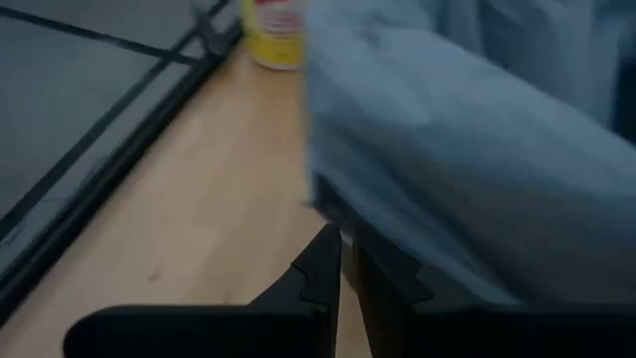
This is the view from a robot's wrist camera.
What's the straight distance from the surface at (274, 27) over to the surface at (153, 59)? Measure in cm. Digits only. 179.4
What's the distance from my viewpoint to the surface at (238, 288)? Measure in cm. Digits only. 29.1
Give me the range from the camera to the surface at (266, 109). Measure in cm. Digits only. 41.5
